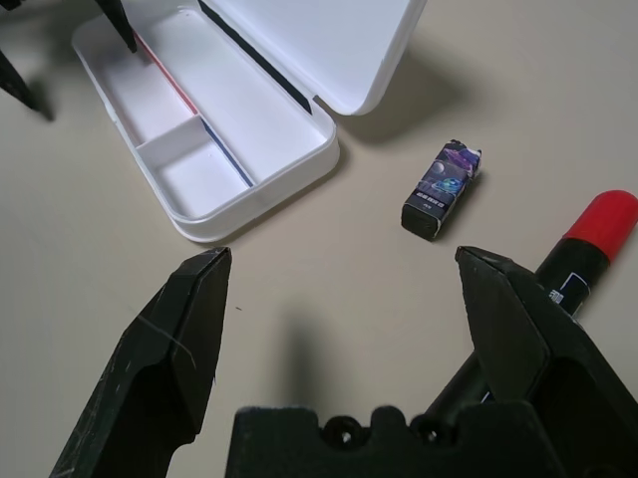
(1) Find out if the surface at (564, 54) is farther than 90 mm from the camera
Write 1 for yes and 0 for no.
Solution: 1
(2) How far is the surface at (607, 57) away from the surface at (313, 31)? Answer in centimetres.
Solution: 14.3
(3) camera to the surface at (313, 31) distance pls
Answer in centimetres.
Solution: 18.4
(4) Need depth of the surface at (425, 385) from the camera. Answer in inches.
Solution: 5.1
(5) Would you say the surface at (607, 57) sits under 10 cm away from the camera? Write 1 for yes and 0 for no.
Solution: 0
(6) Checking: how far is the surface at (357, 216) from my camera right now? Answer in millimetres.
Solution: 168
